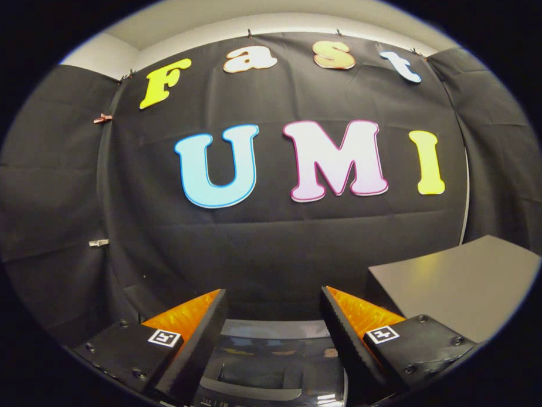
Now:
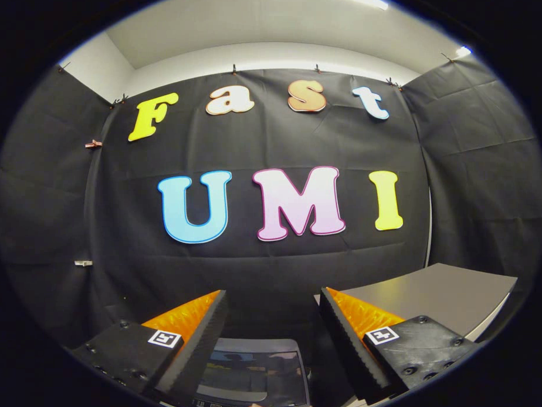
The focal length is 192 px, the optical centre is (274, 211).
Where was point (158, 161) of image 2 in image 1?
[173, 123]
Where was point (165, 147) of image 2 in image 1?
[181, 108]
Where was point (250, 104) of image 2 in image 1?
[273, 60]
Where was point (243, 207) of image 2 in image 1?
[274, 163]
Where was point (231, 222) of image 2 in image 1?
[260, 180]
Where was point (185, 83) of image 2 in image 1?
[196, 49]
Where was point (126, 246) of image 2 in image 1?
[143, 218]
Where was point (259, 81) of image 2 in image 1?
[279, 42]
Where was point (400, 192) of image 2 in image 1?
[440, 155]
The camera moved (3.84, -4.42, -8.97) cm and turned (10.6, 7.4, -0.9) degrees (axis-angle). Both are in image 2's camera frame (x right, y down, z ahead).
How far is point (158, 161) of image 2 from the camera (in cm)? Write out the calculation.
Same point in image 1: (173, 123)
Lens distortion: too large to triangulate
Depth ≈ 75.5 cm
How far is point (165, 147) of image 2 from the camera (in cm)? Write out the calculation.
Same point in image 1: (181, 108)
Lens distortion: too large to triangulate
Depth ≈ 76.7 cm
